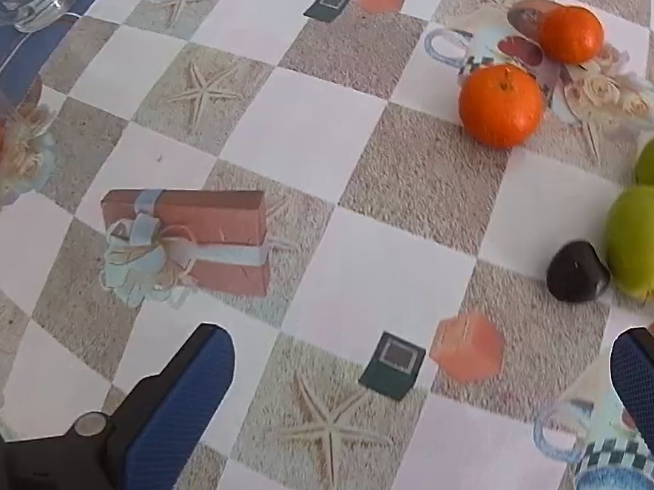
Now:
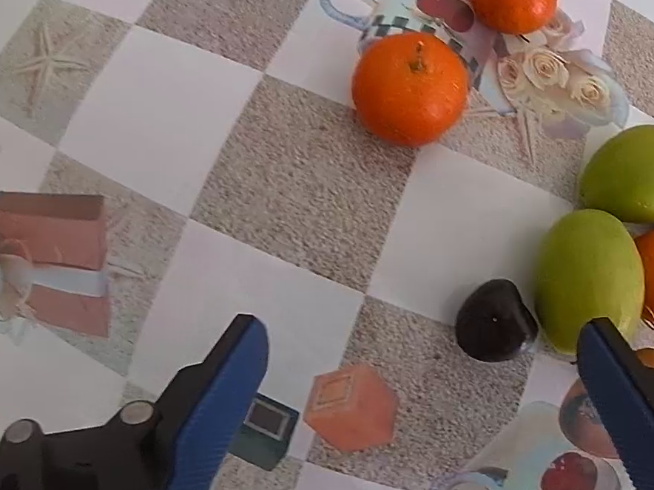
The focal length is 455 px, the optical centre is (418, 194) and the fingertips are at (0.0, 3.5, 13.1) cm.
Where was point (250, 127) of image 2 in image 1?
[382, 139]
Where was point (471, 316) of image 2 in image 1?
[558, 267]
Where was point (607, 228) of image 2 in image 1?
out of view
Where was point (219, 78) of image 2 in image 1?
[353, 105]
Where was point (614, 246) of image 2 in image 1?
out of view
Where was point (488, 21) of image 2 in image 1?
[553, 56]
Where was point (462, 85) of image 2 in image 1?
[540, 103]
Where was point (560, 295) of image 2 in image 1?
[625, 251]
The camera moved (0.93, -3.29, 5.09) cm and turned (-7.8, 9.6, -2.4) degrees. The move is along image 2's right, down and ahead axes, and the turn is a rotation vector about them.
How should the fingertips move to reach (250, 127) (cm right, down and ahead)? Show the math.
Match in image 1: (382, 139)
Lens distortion: small
Corrected for the turn = (382, 139) rotated by (7.8, -9.6, 2.4) degrees = (305, 69)
Disparity in y = 69 - 127 = -58 px
Pixels from centre = 69 - 194 = -125 px
Depth = (focal length * move down - pixels from centre * move ahead) / disparity = (455 * (-3.29) - (-125) * 5.09) / (-58) = (-1496.95 - (-636.25)) / (-58) = -860.7 / (-58) = 14.8 cm
Right of the camera ≈ -5.8 cm
Down from the camera ≈ -2.3 cm
Offset = (right, down, depth) - fingertips = (-5.8, -2.3, 14.8) - (0.0, 3.5, 13.1) = (-5.8, -5.8, 1.7) cm
Would closing now pinch that exact spot? no
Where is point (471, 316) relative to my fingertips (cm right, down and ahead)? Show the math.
Match in image 1: (558, 267)
Lens distortion: small
Corrected for the turn = (558, 267) rotated by (7.8, -9.6, 2.4) degrees = (475, 207)
Disparity in y = 207 - 316 = -109 px
Pixels from centre = 207 - 194 = 13 px
Depth = (focal length * move down - pixels from centre * move ahead) / disparity = (455 * (-3.29) - 13 * 5.09) / (-109) = (-1496.95 - 66.17) / (-109) = -1563.12 / (-109) = 14.3 cm
Right of the camera = (x - centre x) * depth / focal length = (471 - 418) * 14.3 / 455 = 1.7 cm
Down from the camera = (y - centre y) * depth / focal length = (316 - 194) * 14.3 / 455 = 3.8 cm
Offset = (right, down, depth) - fingertips = (1.7, 3.8, 14.3) - (0.0, 3.5, 13.1) = (1.7, 0.3, 1.2) cm
Would closing now pinch that exact spot? maybe
